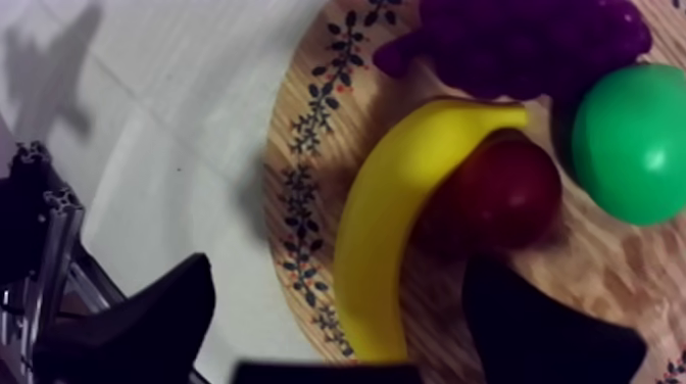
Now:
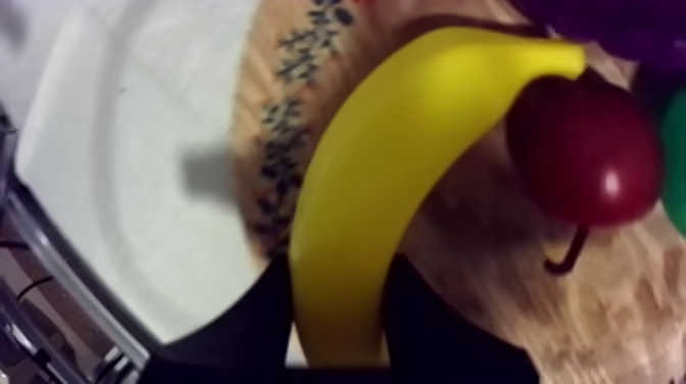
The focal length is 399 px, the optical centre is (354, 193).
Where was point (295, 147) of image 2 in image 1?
[308, 201]
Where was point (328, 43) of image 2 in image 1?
[324, 123]
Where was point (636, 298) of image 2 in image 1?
[607, 288]
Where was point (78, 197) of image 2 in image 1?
[139, 260]
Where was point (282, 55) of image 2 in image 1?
[294, 135]
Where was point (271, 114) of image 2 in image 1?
[290, 178]
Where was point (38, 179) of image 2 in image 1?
[103, 247]
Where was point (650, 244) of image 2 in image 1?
[606, 238]
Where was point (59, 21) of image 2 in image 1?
[122, 119]
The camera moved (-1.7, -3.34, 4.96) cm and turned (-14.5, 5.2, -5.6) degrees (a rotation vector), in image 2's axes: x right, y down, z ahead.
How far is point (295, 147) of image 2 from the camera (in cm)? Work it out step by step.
Match in image 1: (308, 201)
Lens distortion: small
With the camera's turn undone = (308, 201) rotated by (14.5, -5.2, 5.6) degrees = (273, 91)
Parallax in y = 91 - 147 = -56 px
Pixels from centre = 91 - 193 = -102 px
Depth = (focal length * move down - pixels from centre * move ahead) / parallax = (399 * (-3.34) - (-102) * 4.96) / (-56) = (-1332.66 - (-505.92)) / (-56) = -826.74 / (-56) = 14.8 cm
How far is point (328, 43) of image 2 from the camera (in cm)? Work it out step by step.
Match in image 1: (324, 123)
Lens distortion: too large to triangulate
Depth by eye ~ 12.9 cm
